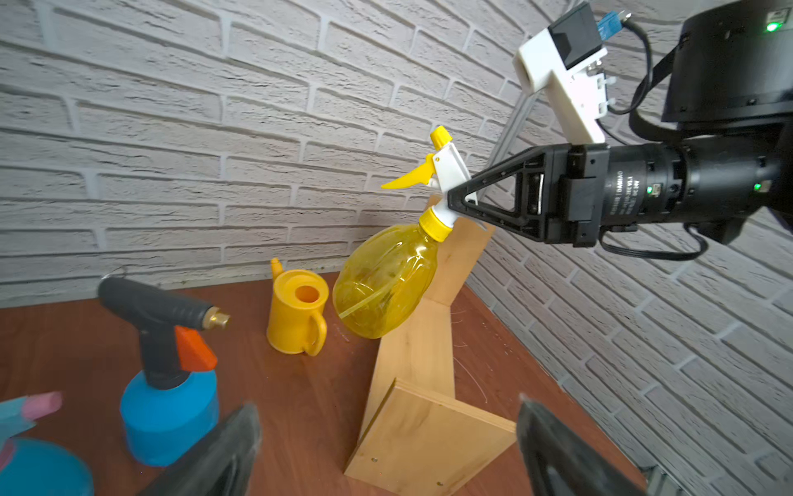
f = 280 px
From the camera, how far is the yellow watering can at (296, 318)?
47.3 cm
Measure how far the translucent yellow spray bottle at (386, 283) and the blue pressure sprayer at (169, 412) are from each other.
27.8 cm
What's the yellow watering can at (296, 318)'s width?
8.9 cm
